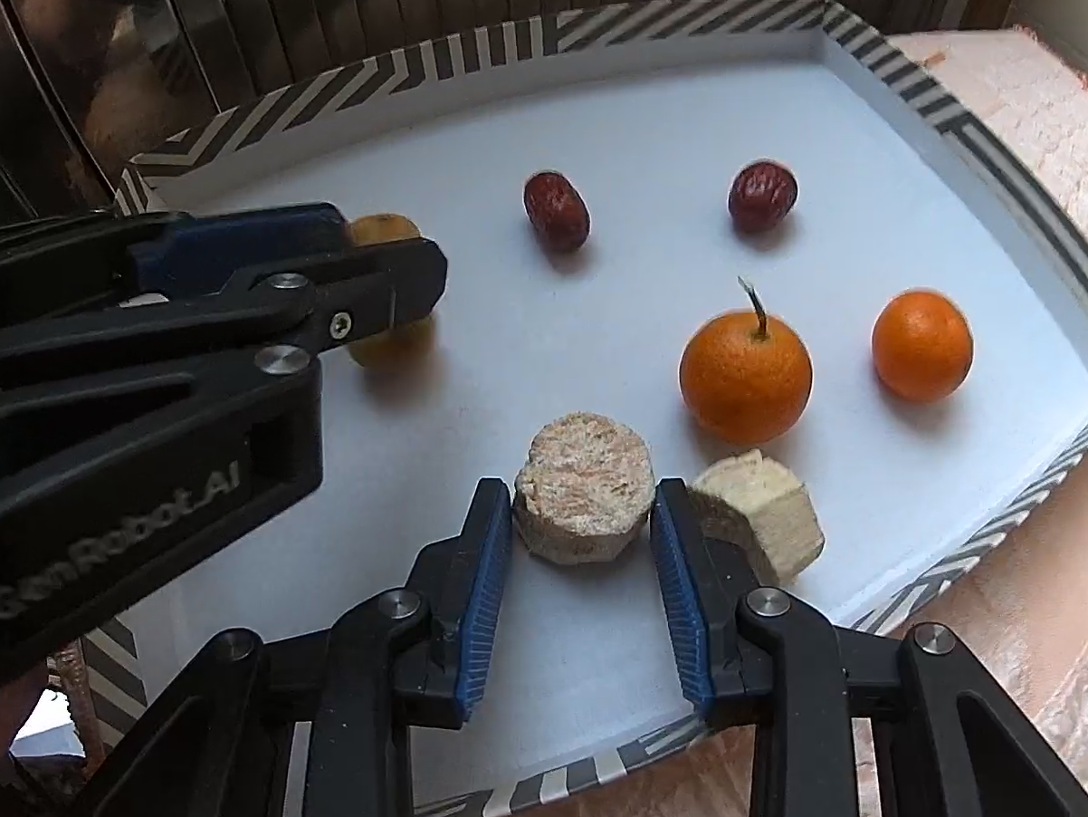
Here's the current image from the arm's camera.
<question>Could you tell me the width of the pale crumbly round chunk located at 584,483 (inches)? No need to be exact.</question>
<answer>1 inch</answer>
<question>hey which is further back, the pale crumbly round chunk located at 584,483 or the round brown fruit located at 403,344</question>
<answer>the round brown fruit</answer>
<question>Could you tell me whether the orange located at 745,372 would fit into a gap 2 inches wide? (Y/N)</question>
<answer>Y</answer>
